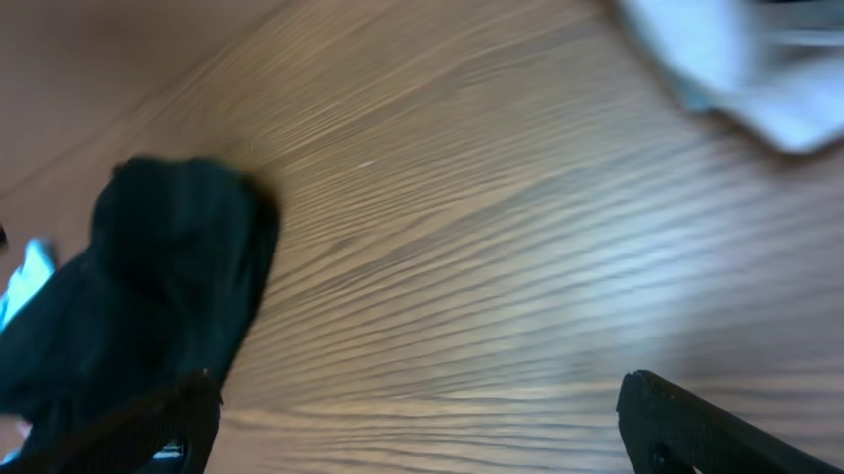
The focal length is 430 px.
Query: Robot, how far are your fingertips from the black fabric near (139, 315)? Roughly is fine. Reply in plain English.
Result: Approximately 414 mm.
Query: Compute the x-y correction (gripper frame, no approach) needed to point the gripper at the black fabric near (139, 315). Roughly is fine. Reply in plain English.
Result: It's 270 mm to the left and 168 mm down in the gripper's frame.
